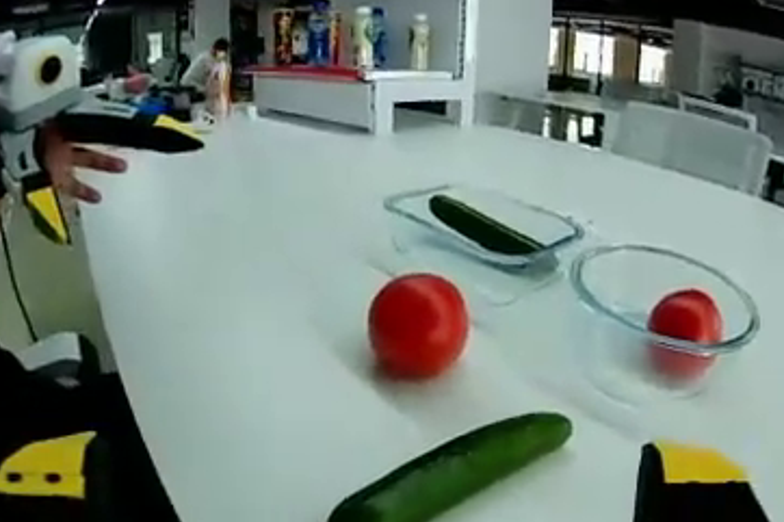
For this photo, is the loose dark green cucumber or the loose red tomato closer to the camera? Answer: The loose dark green cucumber.
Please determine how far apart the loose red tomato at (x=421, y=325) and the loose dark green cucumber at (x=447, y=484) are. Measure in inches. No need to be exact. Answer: 5in.
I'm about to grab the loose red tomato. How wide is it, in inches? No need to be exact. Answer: 3in.
